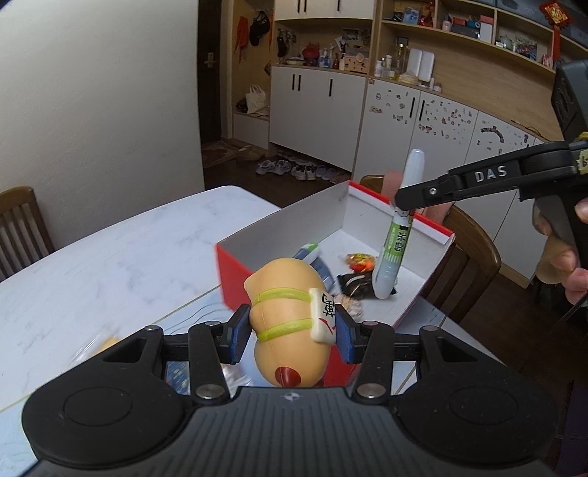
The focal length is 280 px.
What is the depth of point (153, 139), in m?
1.07
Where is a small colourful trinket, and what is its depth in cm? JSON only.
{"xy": [360, 260], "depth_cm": 44.4}
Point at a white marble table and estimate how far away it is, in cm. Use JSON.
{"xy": [110, 257], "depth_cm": 43.2}
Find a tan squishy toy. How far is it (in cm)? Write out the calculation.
Pixel: (290, 323)
Edge pixels: (253, 328), (334, 316)
Apparent span = √((334 − 253)² + (328 − 316)²) = 82 px
True span ≈ 4.0 cm
Distance = focal length × true span ÷ apparent span = 280 × 4.0 ÷ 82 = 13.7 cm
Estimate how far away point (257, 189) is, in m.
2.23
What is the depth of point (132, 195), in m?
1.12
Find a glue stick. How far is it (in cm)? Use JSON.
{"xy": [397, 238], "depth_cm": 22.8}
